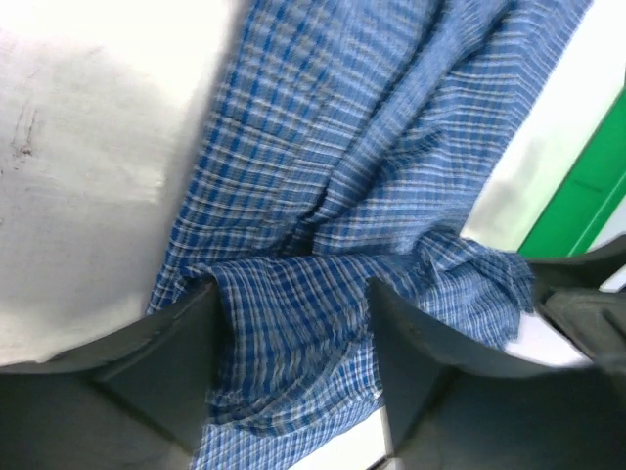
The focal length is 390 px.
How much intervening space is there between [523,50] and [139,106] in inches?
7.88

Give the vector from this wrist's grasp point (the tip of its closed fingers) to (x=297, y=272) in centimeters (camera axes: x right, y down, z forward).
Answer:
(-0.1, -0.3, 2.0)

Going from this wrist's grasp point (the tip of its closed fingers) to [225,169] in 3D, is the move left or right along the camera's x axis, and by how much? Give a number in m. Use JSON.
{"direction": "left", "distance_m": 0.026}

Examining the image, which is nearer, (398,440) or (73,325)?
(398,440)

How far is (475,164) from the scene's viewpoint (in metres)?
0.23

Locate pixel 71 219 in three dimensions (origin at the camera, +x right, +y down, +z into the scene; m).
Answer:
(-0.075, -0.006, 0.120)

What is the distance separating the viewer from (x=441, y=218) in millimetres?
237

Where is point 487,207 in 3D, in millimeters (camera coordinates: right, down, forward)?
(181, -33, 392)

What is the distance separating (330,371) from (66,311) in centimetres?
10.4

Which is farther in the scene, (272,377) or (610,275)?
(610,275)

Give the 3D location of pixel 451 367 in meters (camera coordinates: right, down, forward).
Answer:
(0.023, 0.021, 0.063)

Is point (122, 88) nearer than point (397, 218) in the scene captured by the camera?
Yes

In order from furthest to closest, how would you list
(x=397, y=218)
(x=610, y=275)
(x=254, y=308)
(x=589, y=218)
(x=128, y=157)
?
(x=589, y=218) > (x=610, y=275) > (x=397, y=218) > (x=254, y=308) > (x=128, y=157)

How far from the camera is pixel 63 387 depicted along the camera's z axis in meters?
0.05

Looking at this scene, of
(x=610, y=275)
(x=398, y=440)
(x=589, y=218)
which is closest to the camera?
(x=398, y=440)

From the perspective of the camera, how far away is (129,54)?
0.11m

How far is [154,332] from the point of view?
0.290 ft

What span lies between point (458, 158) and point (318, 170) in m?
0.10

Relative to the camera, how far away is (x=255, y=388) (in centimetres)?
13.7

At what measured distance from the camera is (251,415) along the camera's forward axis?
147 mm

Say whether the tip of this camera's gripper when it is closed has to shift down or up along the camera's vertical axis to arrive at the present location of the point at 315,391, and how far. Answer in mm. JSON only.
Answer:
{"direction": "down", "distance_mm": 47}

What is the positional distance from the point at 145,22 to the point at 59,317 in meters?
0.10

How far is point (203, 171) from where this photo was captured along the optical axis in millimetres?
135

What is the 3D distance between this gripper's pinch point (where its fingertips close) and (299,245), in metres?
0.04

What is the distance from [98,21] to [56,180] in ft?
0.15

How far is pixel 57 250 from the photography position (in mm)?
121

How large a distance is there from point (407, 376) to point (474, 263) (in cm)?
17.9
